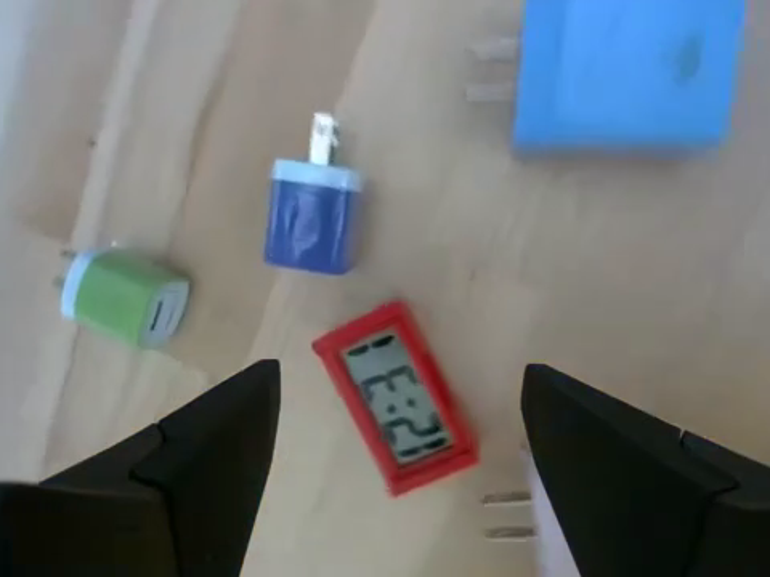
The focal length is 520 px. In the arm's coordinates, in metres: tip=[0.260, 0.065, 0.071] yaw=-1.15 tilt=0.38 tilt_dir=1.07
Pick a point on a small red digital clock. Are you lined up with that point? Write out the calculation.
Small red digital clock: pixel (376, 355)
Spot straight below the gripper: (433, 334)
Error right in the picture ≈ -0.018 m
Error up in the picture ≈ -0.006 m
Picture right, in the arm's axes = (cos(yaw), sin(yaw)) = (cos(-1.15), sin(-1.15)) = (0.408, -0.913)
Picture up, in the arm's axes = (-sin(yaw), cos(yaw)) = (0.913, 0.408)
Move = error right * picture right + error up * picture up = -0.018 * (0.408, -0.913) + (-0.006) * (0.913, 0.408) = (-0.013, 0.014) m
Goal = tip + move = (0.260, 0.065) + (-0.013, 0.014) = (0.247, 0.079) m
Length of the move = sqrt((-0.013)^2 + 0.014^2) = 0.019 m
Lined up (within 0.02 m)? 0.019 < 0.02, so yes
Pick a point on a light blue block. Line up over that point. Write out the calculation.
Light blue block: pixel (629, 61)
Spot straight below the gripper: (433, 334)
Error right in the picture ≈ 0.057 m
Error up in the picture ≈ 0.082 m
Picture right, in the arm's axes = (cos(yaw), sin(yaw)) = (cos(-1.15), sin(-1.15)) = (0.408, -0.913)
Picture up, in the arm's axes = (-sin(yaw), cos(yaw)) = (0.913, 0.408)
Move = error right * picture right + error up * picture up = 0.057 * (0.408, -0.913) + 0.082 * (0.913, 0.408) = (0.098, -0.019) m
Goal = tip + move = (0.260, 0.065) + (0.098, -0.019) = (0.358, 0.046) m
Length of the move = sqrt(0.098^2 + (-0.019)^2) = 0.100 m
Lined up to begin with (within 0.02 m)? 0.100 >= 0.02, so no
